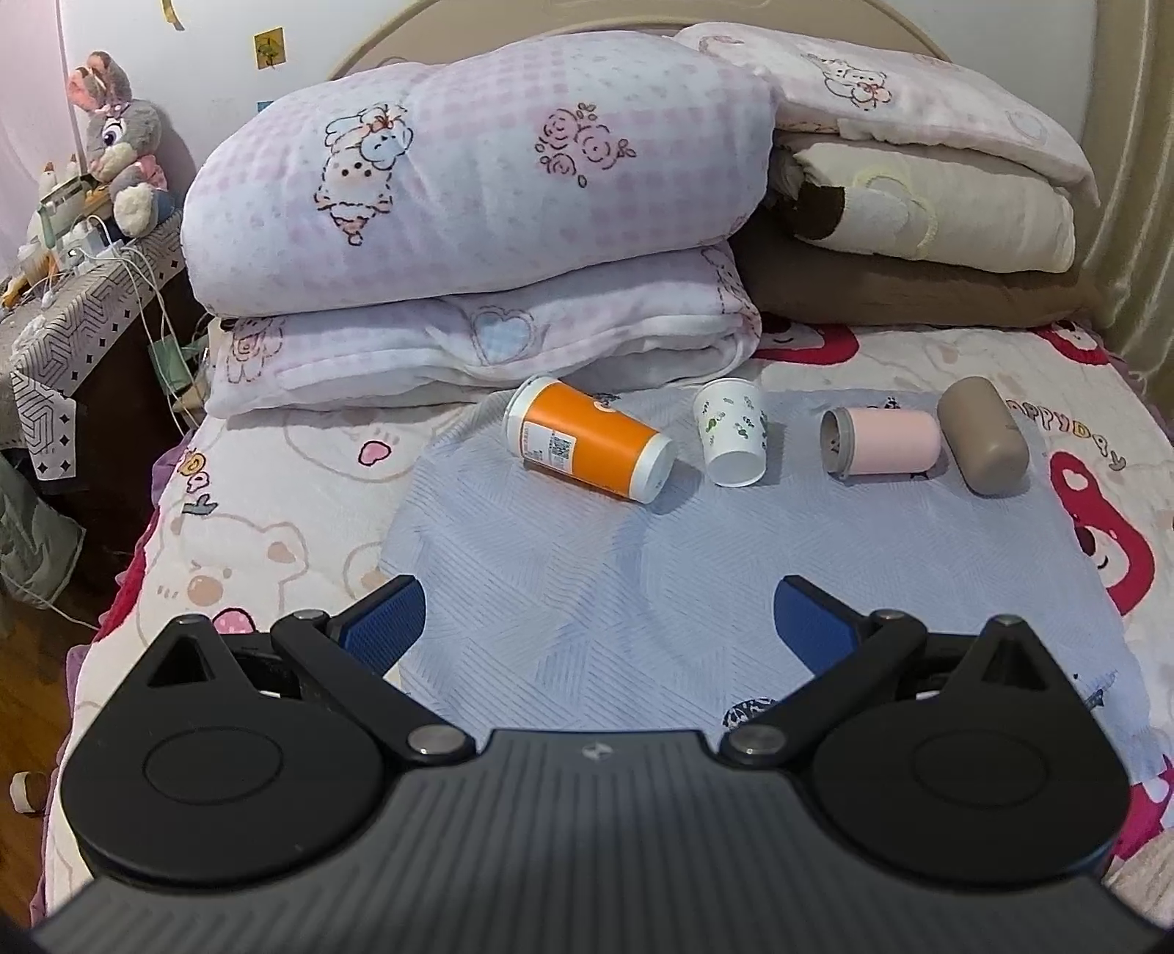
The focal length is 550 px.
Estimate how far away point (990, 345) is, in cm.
63.1
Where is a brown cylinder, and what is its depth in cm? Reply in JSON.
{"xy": [992, 455], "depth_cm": 40.9}
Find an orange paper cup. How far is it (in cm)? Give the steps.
Pixel: (556, 425)
Edges: (509, 404), (667, 478)
Span in pixels = √((667 − 509)² + (478 − 404)²) = 174 px
Physical span ≈ 14.8 cm
Depth = focal length × physical span / span in pixels = 550 × 14.8 / 174 = 46.8 cm
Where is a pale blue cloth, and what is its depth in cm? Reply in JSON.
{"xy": [577, 607], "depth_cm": 40.0}
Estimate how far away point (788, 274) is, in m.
0.628
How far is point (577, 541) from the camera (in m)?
0.450
